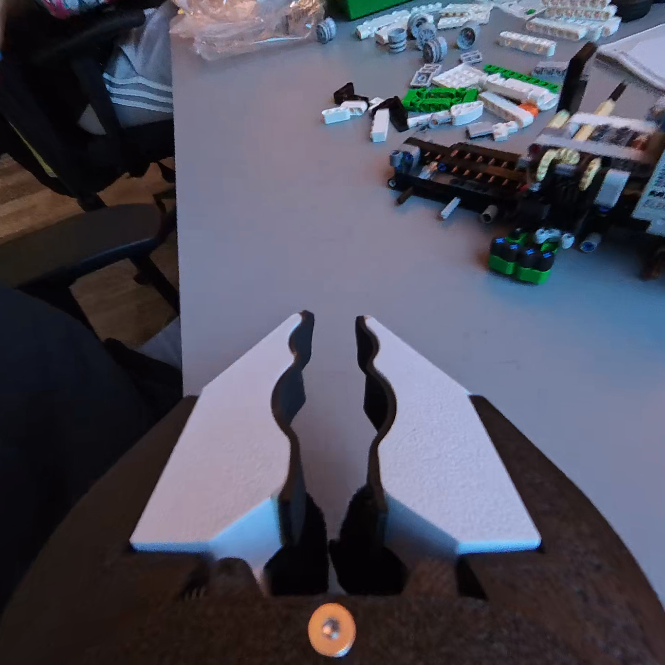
Operator: Estimate the camera's range to the spot at pixel (406, 228).
(1) 65.1 inches
(2) 34.9 inches
(3) 10.0 inches
(4) 18.7 inches
Robot: (3) 10.0 inches
Operator: What distance separates the spot at pixel (357, 196) from the camera?
(1) 11.2 inches
(2) 6.3 inches
(3) 3.6 inches
Robot: (1) 11.2 inches
Operator: Tell me how far it is between the spot at pixel (499, 359) and the spot at pixel (381, 356).
(1) 6.7 inches
(2) 4.0 inches
Robot: (2) 4.0 inches
Operator: How far back from the lens is the spot at pixel (370, 259)?
(1) 4.6 inches
(2) 9.6 inches
Robot: (2) 9.6 inches
Operator: Would the spot at pixel (657, 169) be more than 3.9 inches from the camera in this shot?
(1) Yes
(2) No
Robot: (1) Yes
Operator: What distance is there between the spot at pixel (193, 339) and the spot at pixel (357, 196)?
(1) 3.8 inches
(2) 5.9 inches
Robot: (2) 5.9 inches
Operator: Which of these is closer to the viewer: the spot at pixel (381, 356) or the spot at pixel (193, 339)?
(1) the spot at pixel (381, 356)
(2) the spot at pixel (193, 339)
Robot: (1) the spot at pixel (381, 356)
